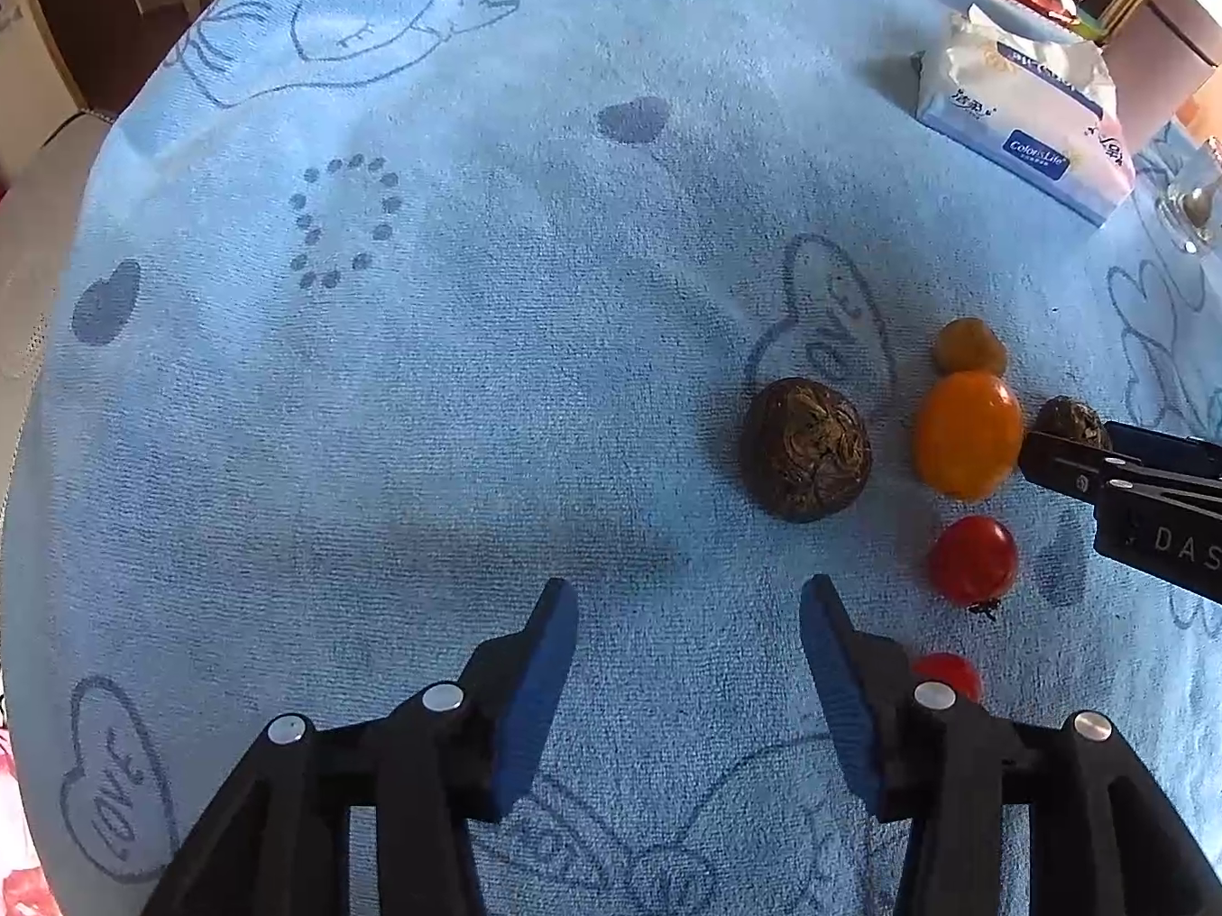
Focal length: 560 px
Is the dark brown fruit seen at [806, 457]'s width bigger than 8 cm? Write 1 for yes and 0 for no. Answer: 0
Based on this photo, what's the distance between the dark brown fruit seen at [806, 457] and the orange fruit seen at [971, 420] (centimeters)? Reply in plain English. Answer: About 5.5 cm, straight-line.
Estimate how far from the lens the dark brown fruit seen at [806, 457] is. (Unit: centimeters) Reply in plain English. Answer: About 15.1 cm.
